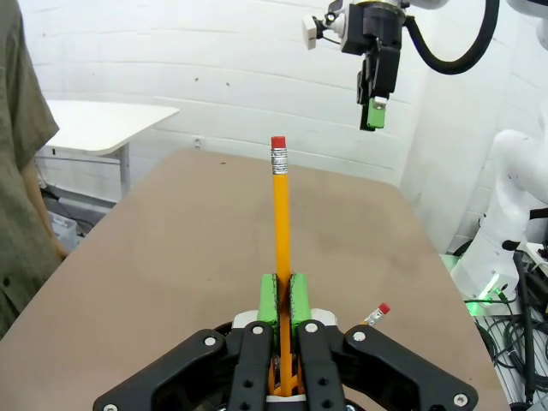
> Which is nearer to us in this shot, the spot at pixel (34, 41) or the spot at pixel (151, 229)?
the spot at pixel (151, 229)
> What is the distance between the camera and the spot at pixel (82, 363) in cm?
23.7 cm
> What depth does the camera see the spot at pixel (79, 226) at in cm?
155.8 cm
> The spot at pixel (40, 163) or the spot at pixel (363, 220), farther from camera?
the spot at pixel (40, 163)
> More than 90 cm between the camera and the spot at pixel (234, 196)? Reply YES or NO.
NO
